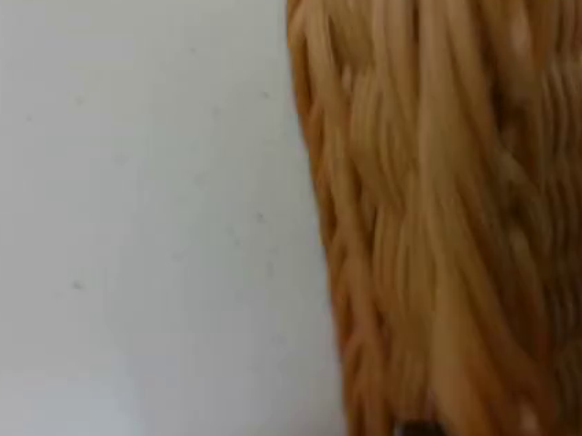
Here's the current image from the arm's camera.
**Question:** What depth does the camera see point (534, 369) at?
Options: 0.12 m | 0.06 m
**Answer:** 0.12 m

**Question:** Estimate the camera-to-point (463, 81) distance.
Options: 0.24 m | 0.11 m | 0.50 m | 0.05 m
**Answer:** 0.11 m

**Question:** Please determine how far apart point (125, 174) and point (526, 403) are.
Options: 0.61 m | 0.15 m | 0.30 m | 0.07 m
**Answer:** 0.07 m

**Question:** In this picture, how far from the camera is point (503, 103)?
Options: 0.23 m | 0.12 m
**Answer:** 0.12 m

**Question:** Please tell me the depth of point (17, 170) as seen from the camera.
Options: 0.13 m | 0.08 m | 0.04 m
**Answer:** 0.13 m

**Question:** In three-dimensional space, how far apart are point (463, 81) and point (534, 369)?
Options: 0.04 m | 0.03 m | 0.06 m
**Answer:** 0.04 m

